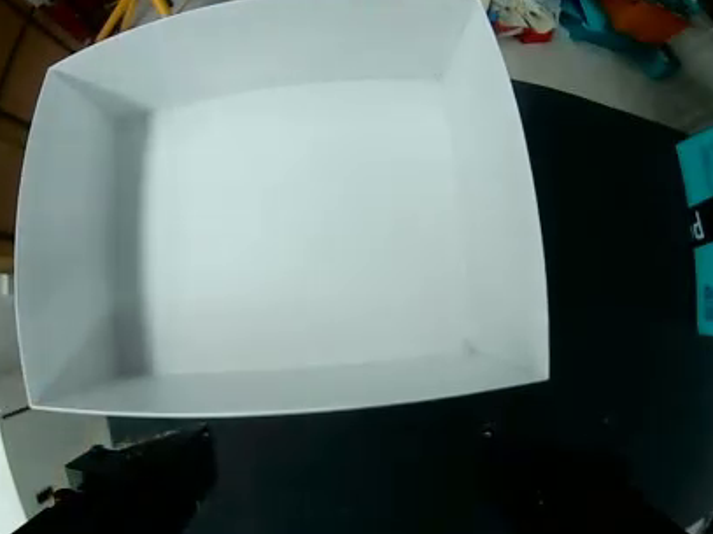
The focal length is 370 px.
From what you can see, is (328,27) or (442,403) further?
(442,403)

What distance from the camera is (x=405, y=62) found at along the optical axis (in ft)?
1.09

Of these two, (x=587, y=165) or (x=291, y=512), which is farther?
(x=587, y=165)

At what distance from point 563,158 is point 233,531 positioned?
565 mm

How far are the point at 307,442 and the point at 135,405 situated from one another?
0.18 meters

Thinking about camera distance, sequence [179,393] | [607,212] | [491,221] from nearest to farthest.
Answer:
[179,393], [491,221], [607,212]

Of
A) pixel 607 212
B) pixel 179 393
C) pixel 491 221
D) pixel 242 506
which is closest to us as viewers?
pixel 179 393

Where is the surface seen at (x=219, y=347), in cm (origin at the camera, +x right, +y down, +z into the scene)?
(-13.2, 7.6, 33.4)

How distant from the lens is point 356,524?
32.3 cm

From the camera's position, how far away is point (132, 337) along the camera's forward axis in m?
0.33

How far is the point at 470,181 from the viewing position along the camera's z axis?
32.0 cm

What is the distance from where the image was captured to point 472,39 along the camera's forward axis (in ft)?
0.85

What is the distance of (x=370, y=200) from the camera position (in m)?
0.35

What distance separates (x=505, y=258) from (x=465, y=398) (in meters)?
0.16

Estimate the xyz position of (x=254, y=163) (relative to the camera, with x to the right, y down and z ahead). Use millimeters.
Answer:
(-100, -104, 350)

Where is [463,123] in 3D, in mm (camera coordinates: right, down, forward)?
(100, -136, 319)

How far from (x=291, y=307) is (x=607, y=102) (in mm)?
1669

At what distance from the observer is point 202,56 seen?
278 millimetres

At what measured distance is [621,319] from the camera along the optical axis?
1.169 ft

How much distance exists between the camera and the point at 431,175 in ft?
1.17

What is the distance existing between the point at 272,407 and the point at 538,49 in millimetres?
1667

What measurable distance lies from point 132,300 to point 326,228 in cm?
21.6

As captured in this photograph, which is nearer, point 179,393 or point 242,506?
point 179,393
